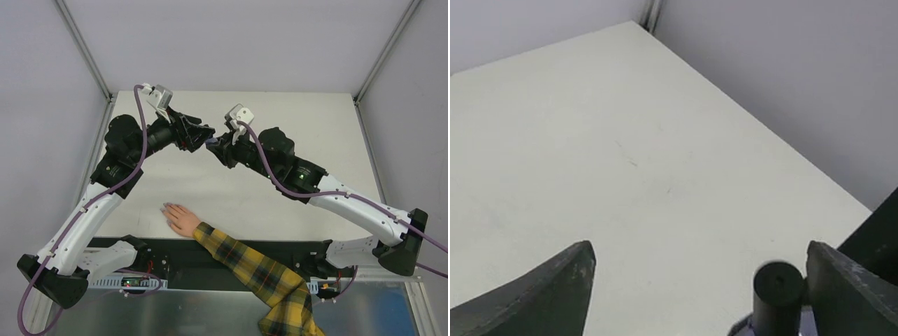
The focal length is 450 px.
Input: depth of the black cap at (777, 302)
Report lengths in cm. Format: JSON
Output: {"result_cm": 13}
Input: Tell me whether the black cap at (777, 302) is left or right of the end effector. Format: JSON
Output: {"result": "right"}
